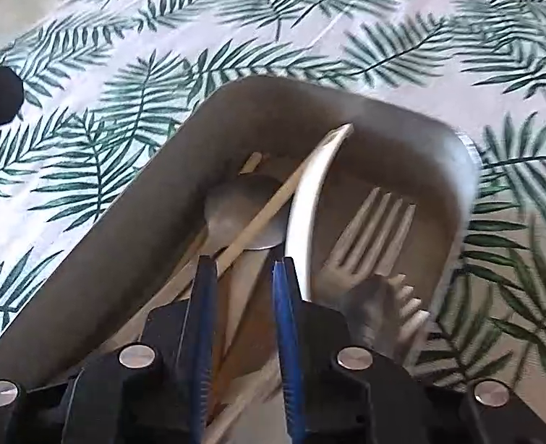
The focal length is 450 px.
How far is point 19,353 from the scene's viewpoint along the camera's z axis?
13.9 cm

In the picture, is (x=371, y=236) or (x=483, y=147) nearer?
(x=371, y=236)

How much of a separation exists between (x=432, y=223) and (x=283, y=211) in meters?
0.07

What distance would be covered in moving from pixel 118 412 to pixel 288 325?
42 millimetres

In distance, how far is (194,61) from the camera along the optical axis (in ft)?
0.99

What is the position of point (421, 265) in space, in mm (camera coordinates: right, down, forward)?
(65, 20, 187)

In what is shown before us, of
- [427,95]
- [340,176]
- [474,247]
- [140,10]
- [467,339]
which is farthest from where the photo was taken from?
[140,10]

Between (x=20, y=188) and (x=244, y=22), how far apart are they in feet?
0.69

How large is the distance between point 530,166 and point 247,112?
15.6cm

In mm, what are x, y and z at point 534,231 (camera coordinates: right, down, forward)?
(128, 8, 192)

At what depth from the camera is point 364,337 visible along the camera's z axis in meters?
0.16

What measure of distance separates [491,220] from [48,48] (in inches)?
15.20

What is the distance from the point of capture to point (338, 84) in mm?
269

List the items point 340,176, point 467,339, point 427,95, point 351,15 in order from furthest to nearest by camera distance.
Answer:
1. point 351,15
2. point 427,95
3. point 340,176
4. point 467,339

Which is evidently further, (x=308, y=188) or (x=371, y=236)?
(x=371, y=236)

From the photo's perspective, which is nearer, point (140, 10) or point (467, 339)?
point (467, 339)

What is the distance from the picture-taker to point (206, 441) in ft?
0.49

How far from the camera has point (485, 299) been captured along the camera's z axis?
179 millimetres

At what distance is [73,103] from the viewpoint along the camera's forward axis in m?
0.29

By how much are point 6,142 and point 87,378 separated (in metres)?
0.27

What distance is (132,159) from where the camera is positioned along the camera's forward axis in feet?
0.83

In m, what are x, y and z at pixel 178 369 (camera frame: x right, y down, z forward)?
(-0.018, 0.029, 0.083)

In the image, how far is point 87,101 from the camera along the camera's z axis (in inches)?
11.50
